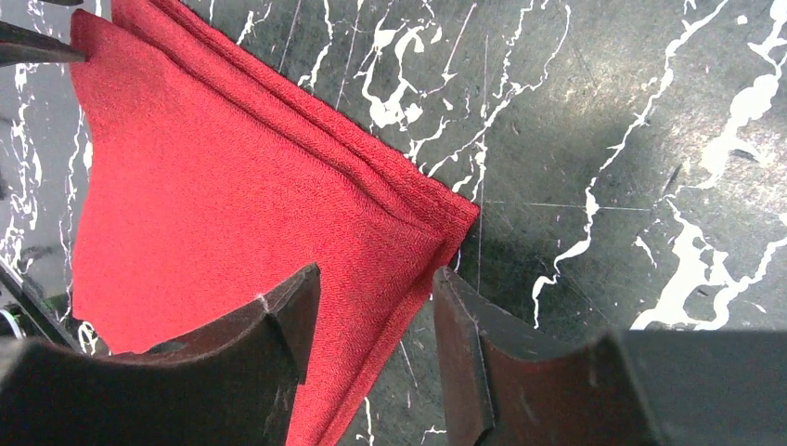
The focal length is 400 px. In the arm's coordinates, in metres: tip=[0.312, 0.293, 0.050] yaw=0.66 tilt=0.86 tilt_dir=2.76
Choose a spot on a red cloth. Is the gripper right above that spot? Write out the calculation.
Red cloth: pixel (247, 190)
Spot straight below the gripper: (405, 259)
Offset right in the picture: about -0.093 m
Offset up in the picture: about 0.028 m
Picture right, in the arm's axes = (cos(yaw), sin(yaw)) = (cos(0.66), sin(0.66)) = (0.790, 0.613)
Picture up, in the arm's axes = (-sin(yaw), cos(yaw)) = (-0.613, 0.790)
Move = offset right * picture right + offset up * picture up = -0.093 * (0.790, 0.613) + 0.028 * (-0.613, 0.790) = (-0.091, -0.035) m
Target = tip + move = (0.312, 0.293) + (-0.091, -0.035) = (0.221, 0.258) m
Length of the move = sqrt((-0.091)^2 + (-0.035)^2) = 0.097 m
Lined up (within 0.02 m)? 0.097 >= 0.02, so no
